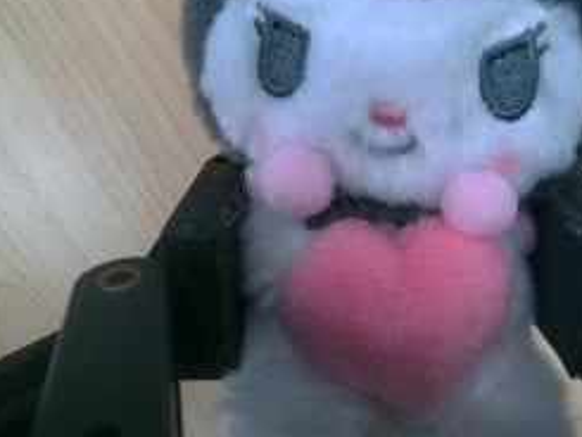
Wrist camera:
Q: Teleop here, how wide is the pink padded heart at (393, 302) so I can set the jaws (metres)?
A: 0.028 m
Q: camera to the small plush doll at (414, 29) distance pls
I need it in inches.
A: 2.7 in
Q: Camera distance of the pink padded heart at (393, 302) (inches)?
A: 2.7 in
